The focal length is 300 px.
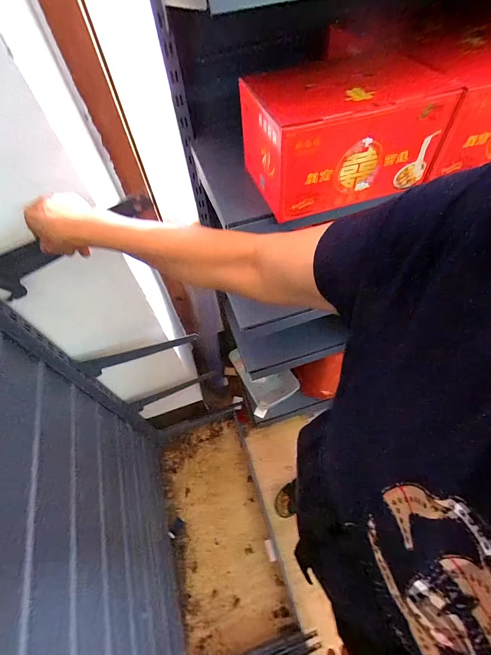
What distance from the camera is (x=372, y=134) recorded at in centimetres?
41.0

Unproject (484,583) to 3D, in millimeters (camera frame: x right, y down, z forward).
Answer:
(145, 155, 181)

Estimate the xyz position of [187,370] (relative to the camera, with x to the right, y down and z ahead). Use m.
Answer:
(-0.199, 0.148, 1.034)

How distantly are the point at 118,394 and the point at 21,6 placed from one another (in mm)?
886

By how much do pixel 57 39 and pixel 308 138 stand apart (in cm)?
46.2

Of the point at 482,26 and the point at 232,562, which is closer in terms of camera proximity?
the point at 482,26

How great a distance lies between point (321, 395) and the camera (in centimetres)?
129.9

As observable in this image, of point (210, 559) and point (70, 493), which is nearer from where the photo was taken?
point (70, 493)

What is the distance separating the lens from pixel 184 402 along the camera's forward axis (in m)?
1.257

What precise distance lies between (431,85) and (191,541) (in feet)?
5.042

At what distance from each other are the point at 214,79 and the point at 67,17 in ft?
0.815

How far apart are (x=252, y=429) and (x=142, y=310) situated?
89.2cm

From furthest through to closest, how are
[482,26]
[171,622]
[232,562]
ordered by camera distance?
[232,562] > [171,622] > [482,26]

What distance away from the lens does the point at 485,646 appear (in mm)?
184

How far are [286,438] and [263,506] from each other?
0.295m

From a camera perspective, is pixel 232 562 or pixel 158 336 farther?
pixel 232 562

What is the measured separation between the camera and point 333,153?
16.46 inches

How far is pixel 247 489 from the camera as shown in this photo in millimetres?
1307

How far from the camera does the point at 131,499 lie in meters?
1.235

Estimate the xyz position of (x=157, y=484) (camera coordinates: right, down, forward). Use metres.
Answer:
(-0.381, 0.686, 1.300)

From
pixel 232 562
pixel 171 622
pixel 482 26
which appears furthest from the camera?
pixel 232 562

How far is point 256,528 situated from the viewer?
122.3 centimetres

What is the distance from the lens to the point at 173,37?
52.6 cm
